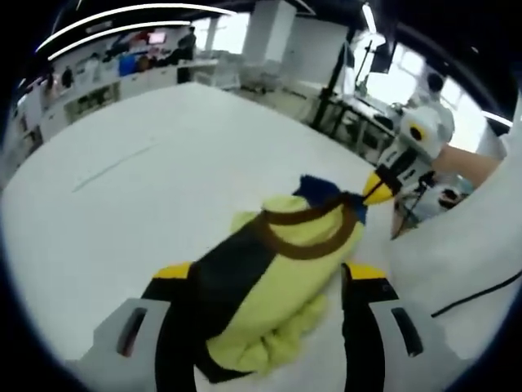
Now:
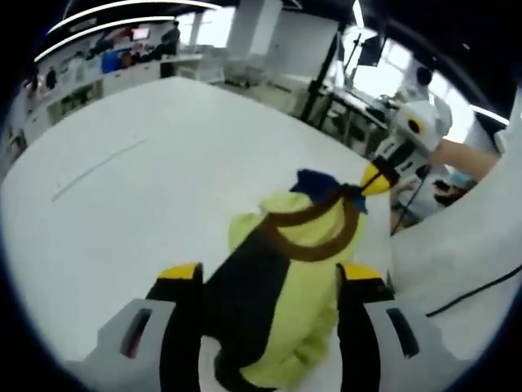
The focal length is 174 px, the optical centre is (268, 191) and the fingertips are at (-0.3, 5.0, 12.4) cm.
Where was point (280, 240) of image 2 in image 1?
[271, 237]
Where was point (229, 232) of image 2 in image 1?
[231, 227]
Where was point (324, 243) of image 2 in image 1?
[315, 244]
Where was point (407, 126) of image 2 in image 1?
[409, 133]
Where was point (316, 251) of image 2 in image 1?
[305, 250]
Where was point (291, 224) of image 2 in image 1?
[285, 224]
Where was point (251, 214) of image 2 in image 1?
[251, 212]
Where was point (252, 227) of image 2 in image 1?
[244, 223]
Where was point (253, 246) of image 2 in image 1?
[242, 240]
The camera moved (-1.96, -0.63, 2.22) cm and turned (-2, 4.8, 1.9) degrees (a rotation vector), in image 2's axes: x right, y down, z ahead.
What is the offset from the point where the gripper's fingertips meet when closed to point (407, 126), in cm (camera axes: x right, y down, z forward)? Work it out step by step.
In image 1: (409, 133)
Lens distortion: too large to triangulate
Depth by eye ≈ 17.7 cm
Right of the camera ≈ 20.1 cm
Down from the camera ≈ -9.4 cm
Offset = (right, down, depth) − fingertips = (20.1, -9.4, 17.7) − (-0.3, 5.0, 12.4) = (20.4, -14.4, 5.3) cm
Between the fingers? no
